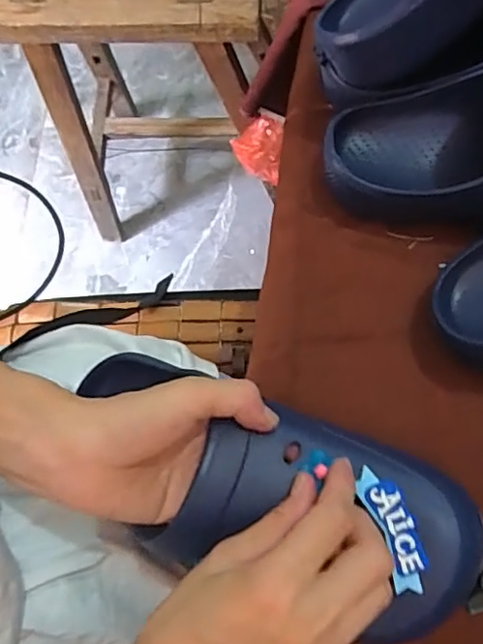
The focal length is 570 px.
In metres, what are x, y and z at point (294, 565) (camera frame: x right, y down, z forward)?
(0.024, 0.104, 0.246)

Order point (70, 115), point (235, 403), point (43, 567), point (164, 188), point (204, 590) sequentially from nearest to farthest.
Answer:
point (204, 590) → point (235, 403) → point (43, 567) → point (70, 115) → point (164, 188)

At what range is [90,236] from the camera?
1242mm

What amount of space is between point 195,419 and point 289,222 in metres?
0.203

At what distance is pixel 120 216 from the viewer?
122.9 cm

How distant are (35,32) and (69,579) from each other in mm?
632

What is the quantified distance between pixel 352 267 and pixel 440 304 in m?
0.082

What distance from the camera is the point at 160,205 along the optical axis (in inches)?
47.57

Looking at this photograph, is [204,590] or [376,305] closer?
[204,590]

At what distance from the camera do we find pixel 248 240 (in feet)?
3.817

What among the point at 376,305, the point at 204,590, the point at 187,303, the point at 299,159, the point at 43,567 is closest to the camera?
the point at 204,590

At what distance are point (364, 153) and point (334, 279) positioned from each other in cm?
9.6

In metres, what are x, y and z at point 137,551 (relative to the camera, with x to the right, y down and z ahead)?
(-0.066, 0.153, 0.400)

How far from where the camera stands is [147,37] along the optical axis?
0.706 meters

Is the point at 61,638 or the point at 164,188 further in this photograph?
the point at 164,188

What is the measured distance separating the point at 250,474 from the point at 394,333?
0.515ft

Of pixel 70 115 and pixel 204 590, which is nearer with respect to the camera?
pixel 204 590

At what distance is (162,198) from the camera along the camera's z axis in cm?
121.4

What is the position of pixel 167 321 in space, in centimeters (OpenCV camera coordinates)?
(-7.4, -0.2, 62.7)

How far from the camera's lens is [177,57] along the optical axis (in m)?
1.299

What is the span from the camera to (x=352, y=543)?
0.263m

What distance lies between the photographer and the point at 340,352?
0.413 m

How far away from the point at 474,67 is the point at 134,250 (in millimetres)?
902
